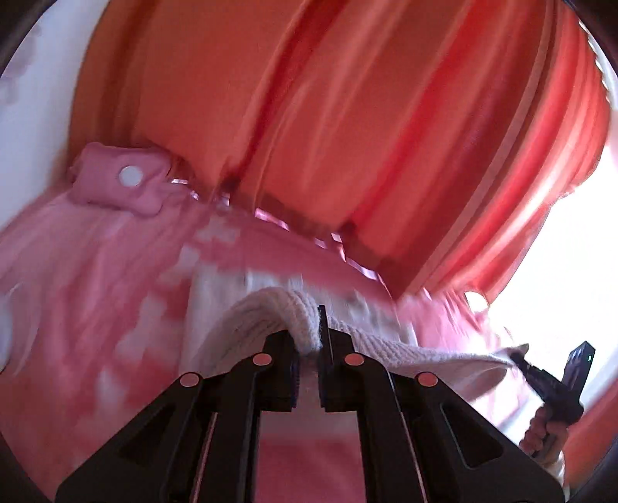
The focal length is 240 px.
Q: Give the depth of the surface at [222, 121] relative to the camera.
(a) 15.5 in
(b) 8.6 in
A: (a) 15.5 in
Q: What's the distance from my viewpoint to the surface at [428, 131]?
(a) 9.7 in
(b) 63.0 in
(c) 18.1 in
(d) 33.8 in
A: (c) 18.1 in
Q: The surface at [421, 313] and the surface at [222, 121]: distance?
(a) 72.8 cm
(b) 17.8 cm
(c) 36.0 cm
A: (a) 72.8 cm
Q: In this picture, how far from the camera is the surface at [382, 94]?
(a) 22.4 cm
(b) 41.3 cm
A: (b) 41.3 cm
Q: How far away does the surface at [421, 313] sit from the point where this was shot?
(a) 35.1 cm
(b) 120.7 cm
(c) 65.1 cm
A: (c) 65.1 cm
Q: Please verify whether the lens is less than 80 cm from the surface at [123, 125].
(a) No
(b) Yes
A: (b) Yes
